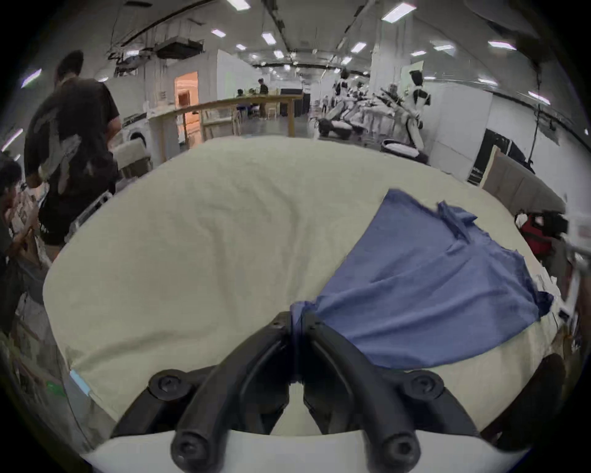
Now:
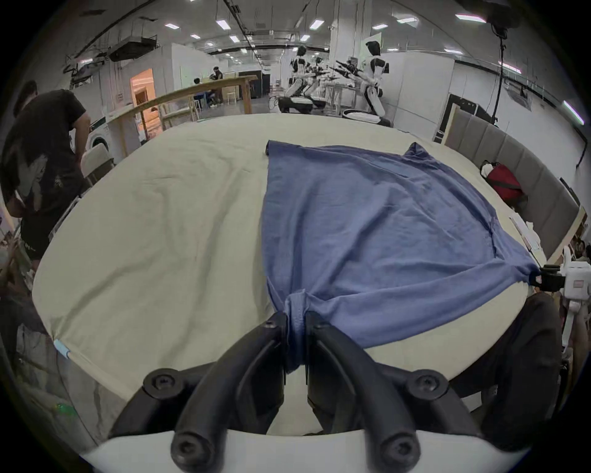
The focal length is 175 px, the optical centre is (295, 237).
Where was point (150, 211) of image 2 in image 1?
[196, 252]
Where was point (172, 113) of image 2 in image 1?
[214, 121]
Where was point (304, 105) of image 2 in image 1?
[344, 130]
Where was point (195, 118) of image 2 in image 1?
[236, 129]
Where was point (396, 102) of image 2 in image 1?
[434, 134]
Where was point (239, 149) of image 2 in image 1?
[298, 185]
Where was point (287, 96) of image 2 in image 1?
[328, 119]
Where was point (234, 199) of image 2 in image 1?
[306, 262]
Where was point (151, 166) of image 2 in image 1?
[194, 183]
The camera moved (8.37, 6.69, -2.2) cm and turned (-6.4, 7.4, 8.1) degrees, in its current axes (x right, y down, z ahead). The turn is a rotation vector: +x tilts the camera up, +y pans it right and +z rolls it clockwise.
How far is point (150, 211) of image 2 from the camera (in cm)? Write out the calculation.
In image 1: (196, 252)
Lens distortion: too large to triangulate
Depth by eye ≈ 24.0 cm
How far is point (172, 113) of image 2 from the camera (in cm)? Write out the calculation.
In image 1: (214, 121)
Lens distortion: too large to triangulate
Depth by eye ≈ 178.2 cm
